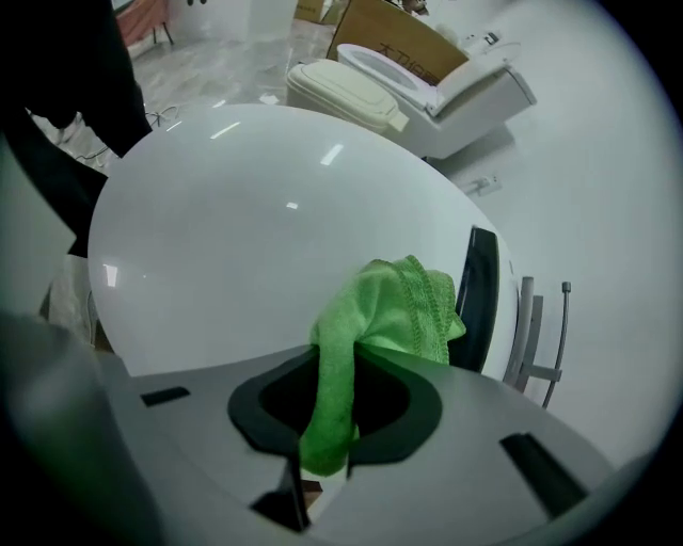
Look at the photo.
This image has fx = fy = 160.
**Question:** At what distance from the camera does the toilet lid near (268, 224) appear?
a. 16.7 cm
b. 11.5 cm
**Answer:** b.

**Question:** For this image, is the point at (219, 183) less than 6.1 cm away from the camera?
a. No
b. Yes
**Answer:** a.

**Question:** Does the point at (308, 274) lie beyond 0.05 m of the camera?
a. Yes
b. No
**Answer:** a.

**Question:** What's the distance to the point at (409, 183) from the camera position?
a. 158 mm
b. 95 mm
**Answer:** a.

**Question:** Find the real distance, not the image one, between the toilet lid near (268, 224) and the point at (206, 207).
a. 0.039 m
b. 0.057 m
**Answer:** b.

